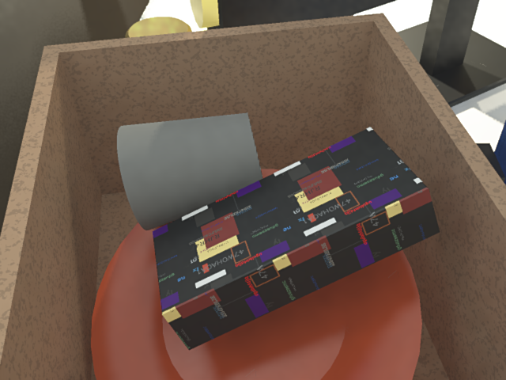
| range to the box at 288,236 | 335 millimeters |
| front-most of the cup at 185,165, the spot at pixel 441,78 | The cup at 185,165 |
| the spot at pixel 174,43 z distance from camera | 475 millimeters |
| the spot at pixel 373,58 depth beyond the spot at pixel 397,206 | 179 millimeters |
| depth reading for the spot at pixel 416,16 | 852 millimeters |
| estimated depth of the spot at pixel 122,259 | 428 millimeters |
